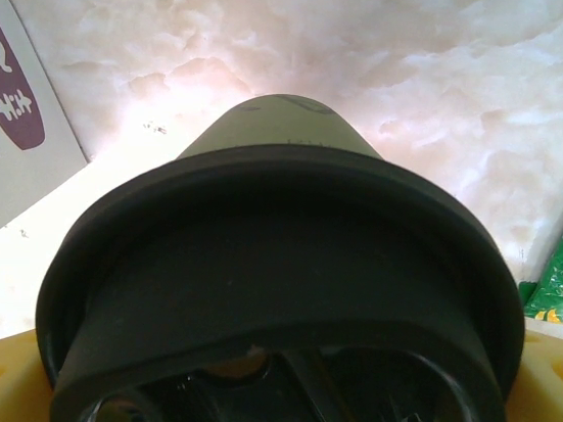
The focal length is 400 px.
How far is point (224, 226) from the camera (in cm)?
6.1
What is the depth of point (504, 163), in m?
0.23
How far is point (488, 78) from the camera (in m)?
0.21
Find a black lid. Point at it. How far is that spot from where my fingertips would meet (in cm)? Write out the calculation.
Where the fingertips would meet: pixel (277, 341), depth: about 9.3 cm
Black lid: pixel (275, 278), depth: about 5.4 cm
Ahead = object depth - fingertip depth = 5.4 - 9.3 = -3.9 cm
Right of the fingertips: about -0.1 cm
Down from the fingertips: about -2.3 cm
Straight-line distance = sqrt(ahead^2 + right^2 + down^2) = sqrt((-3.9)^2 + (-0.1)^2 + (-2.3)^2) = 4.5 cm
